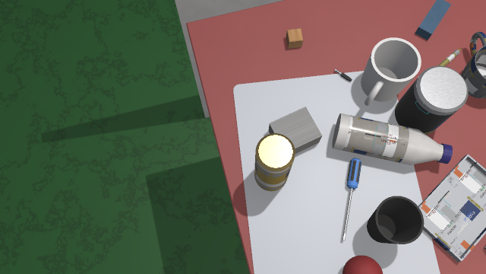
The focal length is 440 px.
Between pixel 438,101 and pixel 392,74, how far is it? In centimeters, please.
14.5 centimetres
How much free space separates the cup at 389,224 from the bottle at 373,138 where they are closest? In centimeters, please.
7.4 centimetres
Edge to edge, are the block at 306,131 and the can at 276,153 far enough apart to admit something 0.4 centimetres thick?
yes
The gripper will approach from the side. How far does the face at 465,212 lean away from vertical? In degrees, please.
90°
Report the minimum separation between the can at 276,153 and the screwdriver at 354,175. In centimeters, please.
9.3 centimetres
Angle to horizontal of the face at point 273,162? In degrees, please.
0°
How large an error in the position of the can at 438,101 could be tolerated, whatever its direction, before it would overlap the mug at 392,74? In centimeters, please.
0.5 centimetres
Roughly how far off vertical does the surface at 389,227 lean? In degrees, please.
90°
